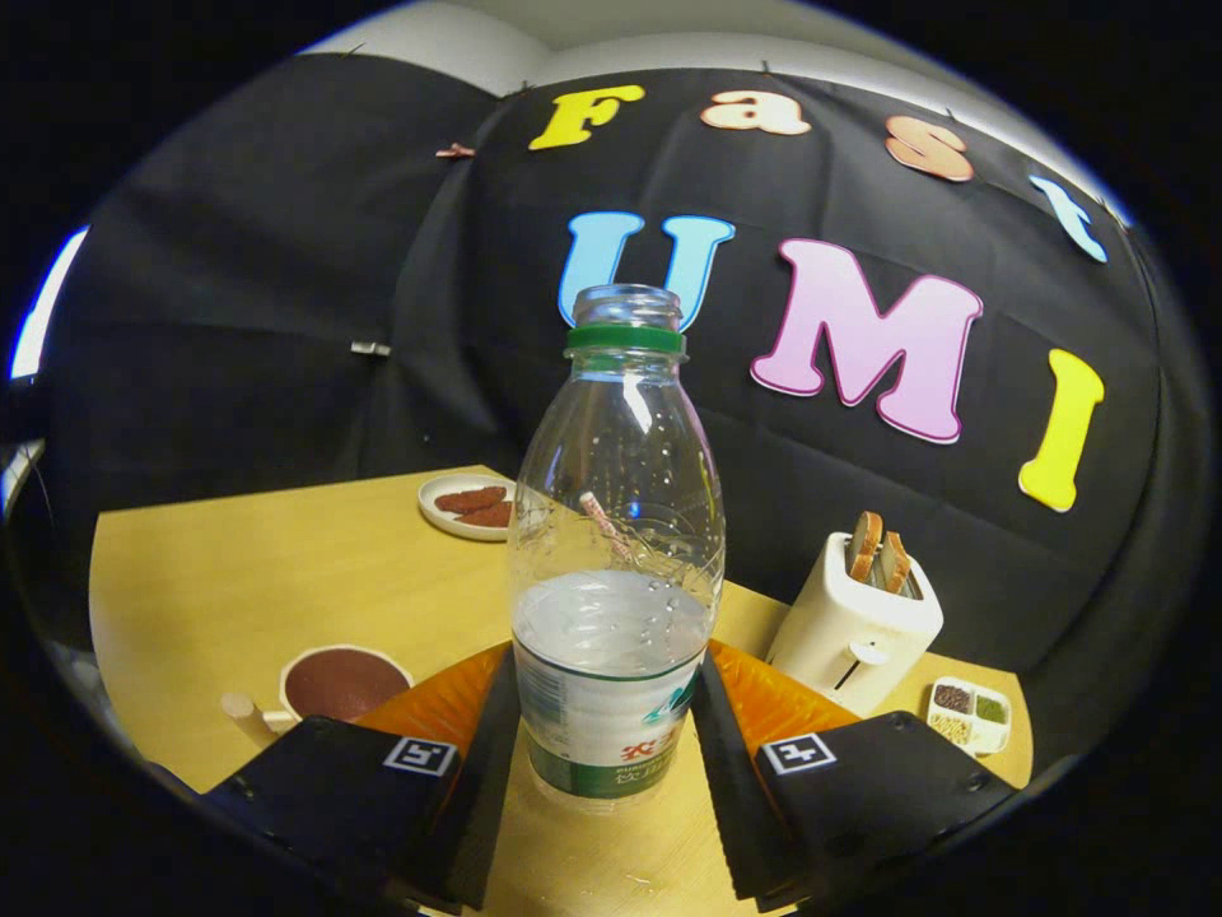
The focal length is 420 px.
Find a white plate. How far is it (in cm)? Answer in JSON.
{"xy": [443, 485], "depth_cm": 65.0}
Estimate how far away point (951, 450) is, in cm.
45.6
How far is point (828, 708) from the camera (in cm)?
8.4
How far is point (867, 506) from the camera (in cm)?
52.9
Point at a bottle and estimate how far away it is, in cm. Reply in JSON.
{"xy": [619, 501], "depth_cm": 9.3}
